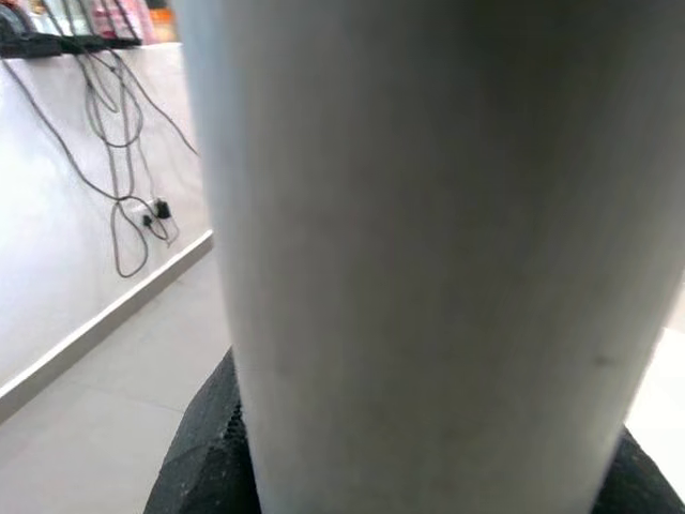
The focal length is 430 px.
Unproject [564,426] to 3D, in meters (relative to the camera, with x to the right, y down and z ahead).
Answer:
(0.029, 0.022, 0.056)

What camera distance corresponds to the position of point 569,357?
0.167 feet

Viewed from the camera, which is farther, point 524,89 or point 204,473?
point 204,473

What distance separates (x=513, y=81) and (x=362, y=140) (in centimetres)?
1.5

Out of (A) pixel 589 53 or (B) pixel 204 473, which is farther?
(B) pixel 204 473

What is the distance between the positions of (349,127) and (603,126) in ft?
0.081

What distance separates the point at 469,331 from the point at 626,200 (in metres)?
0.022

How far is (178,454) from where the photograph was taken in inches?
2.50

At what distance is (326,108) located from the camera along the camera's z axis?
0.141 ft

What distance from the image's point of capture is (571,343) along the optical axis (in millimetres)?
50

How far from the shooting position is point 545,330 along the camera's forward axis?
0.049m

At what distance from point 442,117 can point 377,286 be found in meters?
0.019

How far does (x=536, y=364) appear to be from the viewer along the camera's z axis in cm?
5.1

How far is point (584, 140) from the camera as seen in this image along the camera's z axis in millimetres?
42

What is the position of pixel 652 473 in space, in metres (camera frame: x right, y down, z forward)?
(0.046, 0.033, 0.064)

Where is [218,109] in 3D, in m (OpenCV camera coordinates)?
(-0.014, -0.017, 0.050)

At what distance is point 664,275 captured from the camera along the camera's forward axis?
0.053 meters

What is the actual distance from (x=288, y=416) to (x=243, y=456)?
1.1 centimetres

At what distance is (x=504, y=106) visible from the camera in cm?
4.1
